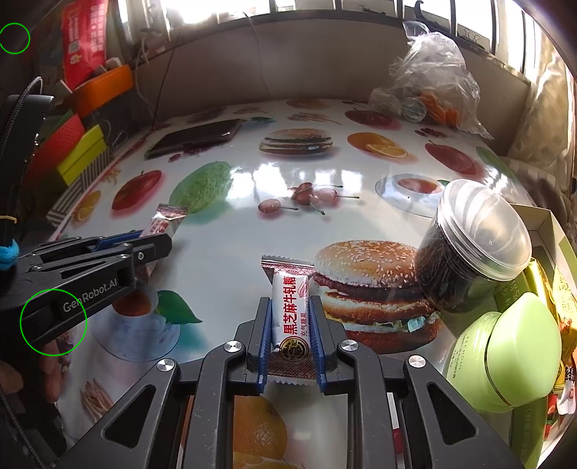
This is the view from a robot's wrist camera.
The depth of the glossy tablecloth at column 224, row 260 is 16 centimetres.
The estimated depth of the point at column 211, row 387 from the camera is 5 centimetres.
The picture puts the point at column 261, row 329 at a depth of 9 centimetres.
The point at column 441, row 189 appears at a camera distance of 19 centimetres.
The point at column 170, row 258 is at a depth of 16 centimetres.
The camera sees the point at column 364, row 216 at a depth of 17 centimetres.
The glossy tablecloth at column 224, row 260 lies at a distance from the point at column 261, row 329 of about 8 centimetres.
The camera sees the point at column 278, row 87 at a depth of 41 centimetres.
